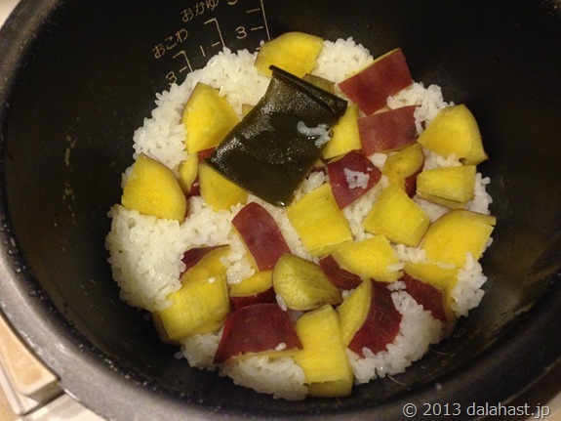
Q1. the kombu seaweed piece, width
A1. The kombu seaweed piece is approximately 1.4 inches in width.

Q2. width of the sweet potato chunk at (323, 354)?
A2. Edge to edge, the sweet potato chunk at (323, 354) spans 0.8 inches.

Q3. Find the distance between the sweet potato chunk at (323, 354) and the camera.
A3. The distance from the camera to the sweet potato chunk at (323, 354) is 13.0 inches.

